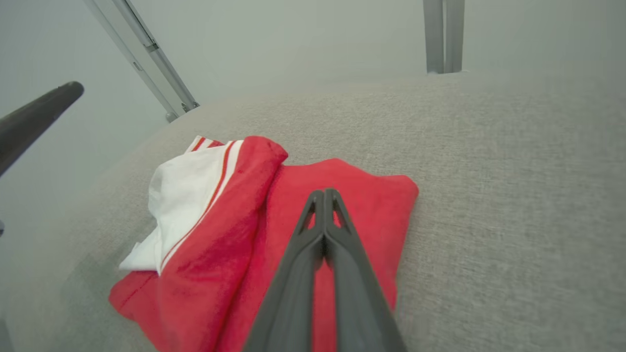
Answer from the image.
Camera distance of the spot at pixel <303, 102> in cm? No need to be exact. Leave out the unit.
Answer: 37
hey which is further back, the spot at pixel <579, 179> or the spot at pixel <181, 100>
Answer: spot at pixel <181, 100>
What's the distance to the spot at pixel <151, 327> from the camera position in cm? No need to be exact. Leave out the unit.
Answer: 16
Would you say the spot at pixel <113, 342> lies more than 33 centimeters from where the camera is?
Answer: no
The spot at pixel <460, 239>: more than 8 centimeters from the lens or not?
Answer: yes
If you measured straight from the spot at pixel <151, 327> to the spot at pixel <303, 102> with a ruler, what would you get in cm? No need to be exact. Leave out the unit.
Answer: 31
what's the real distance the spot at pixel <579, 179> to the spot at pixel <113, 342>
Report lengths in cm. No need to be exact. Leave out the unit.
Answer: 33
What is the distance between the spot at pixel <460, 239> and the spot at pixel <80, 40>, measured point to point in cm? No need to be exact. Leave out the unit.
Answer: 125
